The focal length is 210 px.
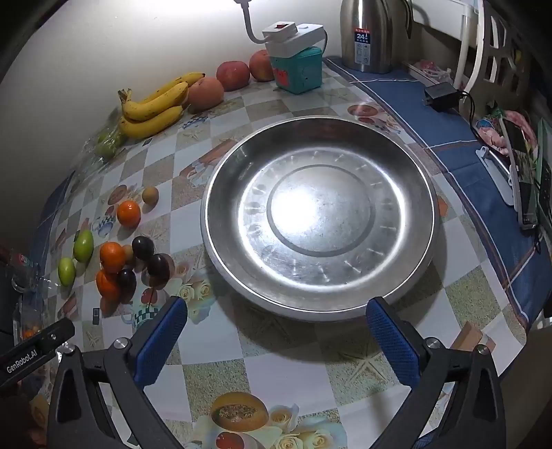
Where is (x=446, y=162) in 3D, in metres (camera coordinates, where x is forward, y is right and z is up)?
(0.210, 0.241, 0.106)

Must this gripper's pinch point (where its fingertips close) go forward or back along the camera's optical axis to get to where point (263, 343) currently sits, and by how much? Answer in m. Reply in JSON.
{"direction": "forward", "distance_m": 0.037}

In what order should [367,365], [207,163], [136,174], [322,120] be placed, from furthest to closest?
[136,174], [207,163], [322,120], [367,365]

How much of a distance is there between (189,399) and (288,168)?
0.275 meters

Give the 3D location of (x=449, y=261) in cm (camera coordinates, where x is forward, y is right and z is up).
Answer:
(16.1, 17.7, -2.5)

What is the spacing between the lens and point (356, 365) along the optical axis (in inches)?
5.56

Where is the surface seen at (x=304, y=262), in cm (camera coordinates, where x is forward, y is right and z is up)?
(19.2, 2.7, -2.3)

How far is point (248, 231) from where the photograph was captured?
0.703 feet

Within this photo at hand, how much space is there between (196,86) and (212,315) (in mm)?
399

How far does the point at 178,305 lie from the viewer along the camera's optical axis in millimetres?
96

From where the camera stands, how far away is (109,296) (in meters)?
0.188

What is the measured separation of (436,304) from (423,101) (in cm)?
37.7

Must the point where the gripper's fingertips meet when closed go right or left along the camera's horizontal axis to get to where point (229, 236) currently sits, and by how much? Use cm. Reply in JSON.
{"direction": "left", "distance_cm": 4.5}

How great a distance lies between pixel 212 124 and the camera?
317 millimetres

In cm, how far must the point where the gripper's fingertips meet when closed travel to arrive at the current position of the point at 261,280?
5.3

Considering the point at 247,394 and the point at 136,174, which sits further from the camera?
the point at 136,174

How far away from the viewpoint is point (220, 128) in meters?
0.306

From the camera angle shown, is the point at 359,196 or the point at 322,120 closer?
the point at 359,196

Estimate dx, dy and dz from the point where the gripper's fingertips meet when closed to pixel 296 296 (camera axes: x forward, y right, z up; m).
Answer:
(0.041, 0.016, -0.013)

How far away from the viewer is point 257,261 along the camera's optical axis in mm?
197

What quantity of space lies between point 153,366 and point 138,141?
0.481m

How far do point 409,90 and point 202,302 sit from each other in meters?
0.527

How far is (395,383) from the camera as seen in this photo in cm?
12.3

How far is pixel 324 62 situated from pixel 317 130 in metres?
0.347

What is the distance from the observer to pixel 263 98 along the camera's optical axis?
1.078 feet

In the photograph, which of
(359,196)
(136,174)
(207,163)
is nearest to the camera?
(359,196)

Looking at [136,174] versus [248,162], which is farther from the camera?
[136,174]
